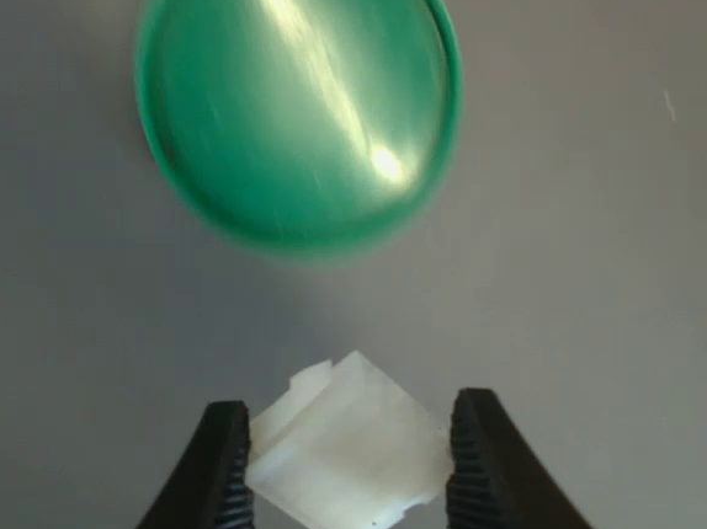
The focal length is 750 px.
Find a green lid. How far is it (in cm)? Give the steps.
Pixel: (297, 76)
Edge pixels: (138, 101), (458, 101)
Span in the image = 458 - 138 = 320 px
Real span: about 8.7 cm
Depth = focal length * real span / span in the image = 750 * 8.7 / 320 = 20.4 cm
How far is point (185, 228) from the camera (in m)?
0.208
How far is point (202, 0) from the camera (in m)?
0.193
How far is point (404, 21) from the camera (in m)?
0.201
